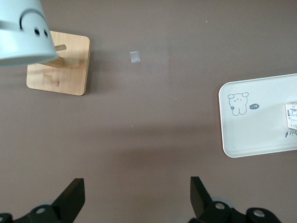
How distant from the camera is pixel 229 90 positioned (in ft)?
1.670

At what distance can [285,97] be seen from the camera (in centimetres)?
51.4

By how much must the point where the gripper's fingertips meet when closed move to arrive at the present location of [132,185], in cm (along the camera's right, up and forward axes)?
(-4.4, -15.4, 37.8)

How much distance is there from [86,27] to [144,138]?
345mm

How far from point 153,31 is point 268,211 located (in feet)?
1.593

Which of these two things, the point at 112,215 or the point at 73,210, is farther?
the point at 112,215

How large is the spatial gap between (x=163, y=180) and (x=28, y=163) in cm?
40.6

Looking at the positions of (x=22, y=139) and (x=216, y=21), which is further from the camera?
(x=22, y=139)

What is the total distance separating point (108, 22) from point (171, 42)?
179mm

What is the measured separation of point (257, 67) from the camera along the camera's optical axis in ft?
1.654

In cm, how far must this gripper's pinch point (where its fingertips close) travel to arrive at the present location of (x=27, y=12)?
24.3

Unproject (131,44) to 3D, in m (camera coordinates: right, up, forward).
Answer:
(-0.051, 0.190, 0.494)

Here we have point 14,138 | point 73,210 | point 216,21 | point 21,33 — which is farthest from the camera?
point 14,138

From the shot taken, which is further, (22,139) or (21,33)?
(22,139)

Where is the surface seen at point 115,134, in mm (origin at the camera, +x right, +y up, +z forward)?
(-99, -60, 523)

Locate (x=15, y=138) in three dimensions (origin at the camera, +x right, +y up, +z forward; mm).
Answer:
(-395, -74, 523)

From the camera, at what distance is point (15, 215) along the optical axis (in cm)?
55.0

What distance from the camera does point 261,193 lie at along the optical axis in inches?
21.60

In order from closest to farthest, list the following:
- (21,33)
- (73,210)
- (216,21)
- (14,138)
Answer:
1. (73,210)
2. (21,33)
3. (216,21)
4. (14,138)

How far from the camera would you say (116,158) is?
1.745ft

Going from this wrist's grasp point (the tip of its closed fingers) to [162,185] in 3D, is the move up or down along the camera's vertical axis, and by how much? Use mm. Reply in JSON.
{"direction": "down", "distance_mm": 154}

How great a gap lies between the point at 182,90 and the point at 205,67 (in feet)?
0.293

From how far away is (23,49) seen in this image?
0.222m

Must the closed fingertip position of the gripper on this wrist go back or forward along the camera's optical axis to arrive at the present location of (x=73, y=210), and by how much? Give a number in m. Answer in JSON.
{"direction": "back", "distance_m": 0.035}

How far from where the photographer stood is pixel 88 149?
52.8 centimetres

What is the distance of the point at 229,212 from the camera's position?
99mm

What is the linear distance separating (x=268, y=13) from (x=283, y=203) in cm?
56.4
